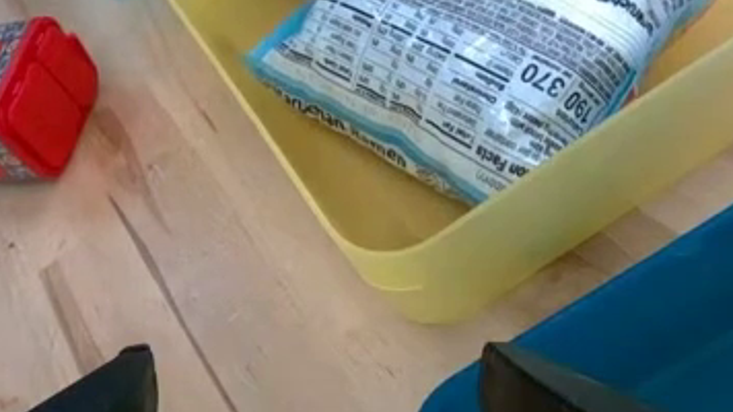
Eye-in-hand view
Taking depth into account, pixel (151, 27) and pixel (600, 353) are 0.273 m apart.
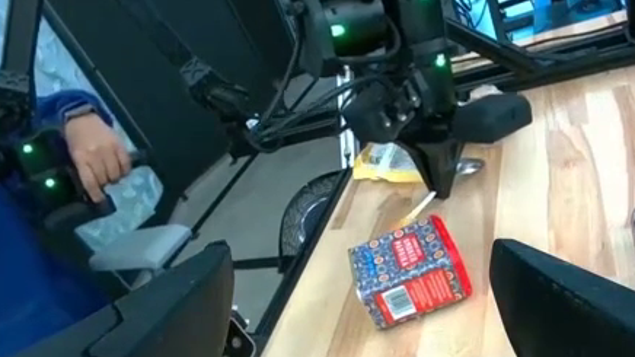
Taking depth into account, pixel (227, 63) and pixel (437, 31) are 3.244 m apart.
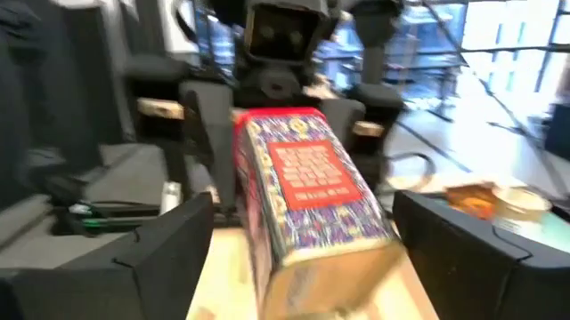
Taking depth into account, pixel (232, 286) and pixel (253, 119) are 0.380 m apart.
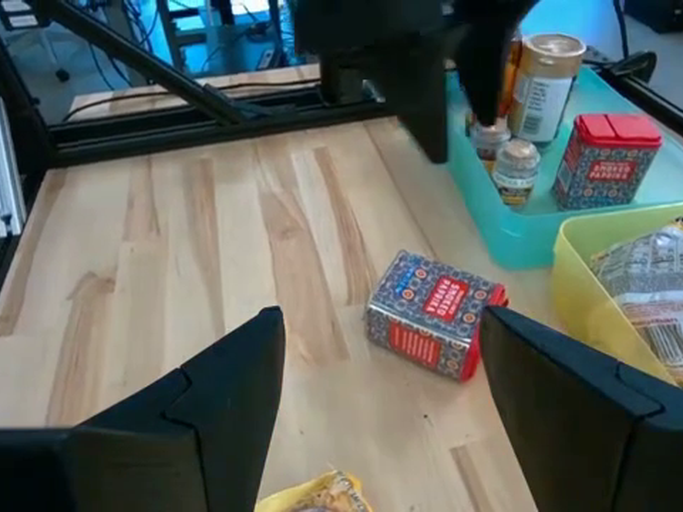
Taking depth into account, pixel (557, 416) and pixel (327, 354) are 0.270 m apart.
